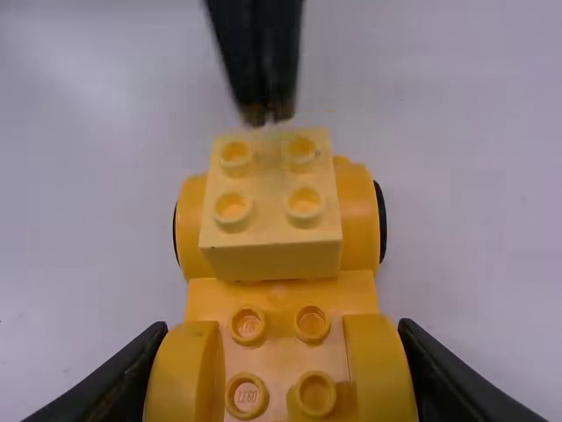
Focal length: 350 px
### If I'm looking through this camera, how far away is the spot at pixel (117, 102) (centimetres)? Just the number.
18

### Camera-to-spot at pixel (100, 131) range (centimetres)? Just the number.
17

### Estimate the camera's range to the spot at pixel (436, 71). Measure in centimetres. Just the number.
16

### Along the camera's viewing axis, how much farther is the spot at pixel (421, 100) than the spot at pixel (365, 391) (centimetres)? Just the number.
9

